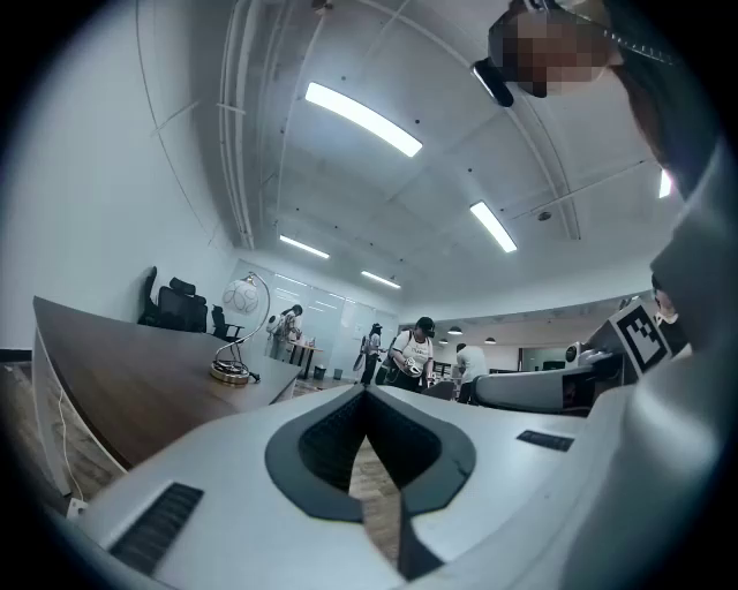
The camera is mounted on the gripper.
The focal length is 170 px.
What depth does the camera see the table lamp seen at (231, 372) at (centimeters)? It's roughly 48.0 cm from the lens.
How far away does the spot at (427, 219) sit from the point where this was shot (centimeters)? Its depth is about 324.4 cm.
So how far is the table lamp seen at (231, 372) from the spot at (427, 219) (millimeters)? Estimated: 3686 mm.
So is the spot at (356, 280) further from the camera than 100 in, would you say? yes
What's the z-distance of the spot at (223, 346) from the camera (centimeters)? Roughly 90.3 cm.
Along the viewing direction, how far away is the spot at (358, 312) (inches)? 206.0 in, roughly.
